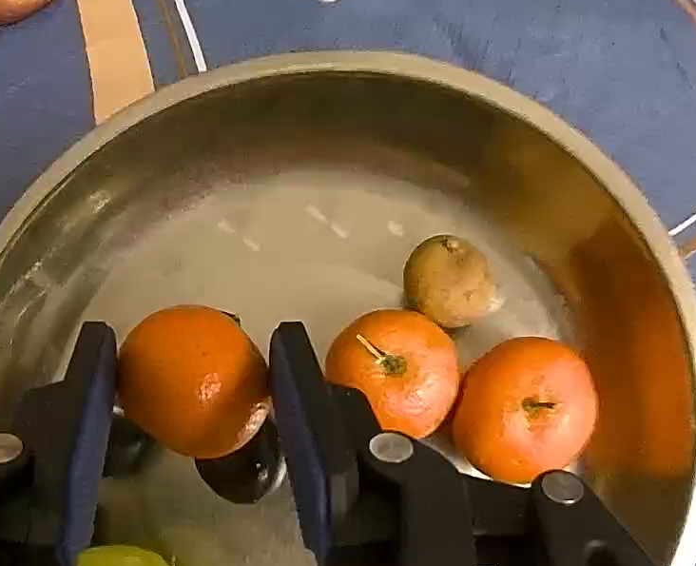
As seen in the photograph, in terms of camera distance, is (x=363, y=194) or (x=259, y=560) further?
(x=363, y=194)

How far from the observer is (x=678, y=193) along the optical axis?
0.574 feet

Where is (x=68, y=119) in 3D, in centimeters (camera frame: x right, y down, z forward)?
(-11.0, -6.5, 20.7)

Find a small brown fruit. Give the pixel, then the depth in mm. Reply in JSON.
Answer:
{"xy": [452, 282], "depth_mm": 157}

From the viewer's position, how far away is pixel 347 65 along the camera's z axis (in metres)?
0.167

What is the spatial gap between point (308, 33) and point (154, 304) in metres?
0.117

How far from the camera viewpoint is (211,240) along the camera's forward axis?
19.0 centimetres

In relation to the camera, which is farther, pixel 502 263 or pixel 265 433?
pixel 502 263

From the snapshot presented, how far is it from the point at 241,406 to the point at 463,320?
0.225 ft

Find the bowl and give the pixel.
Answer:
(686, 301)

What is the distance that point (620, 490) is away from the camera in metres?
0.148

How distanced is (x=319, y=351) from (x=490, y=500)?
0.100 meters

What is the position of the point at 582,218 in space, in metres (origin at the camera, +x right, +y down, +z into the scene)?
(0.068, -0.016, 0.157)

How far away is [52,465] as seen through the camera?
0.242 ft

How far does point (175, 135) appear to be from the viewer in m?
0.177

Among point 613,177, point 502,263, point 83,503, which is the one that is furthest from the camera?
point 502,263

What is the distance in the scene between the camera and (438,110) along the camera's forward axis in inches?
6.59

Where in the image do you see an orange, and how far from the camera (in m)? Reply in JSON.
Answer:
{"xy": [191, 377], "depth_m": 0.115}

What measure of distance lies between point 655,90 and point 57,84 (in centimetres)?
24.0

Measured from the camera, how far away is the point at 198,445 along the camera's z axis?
4.67 inches
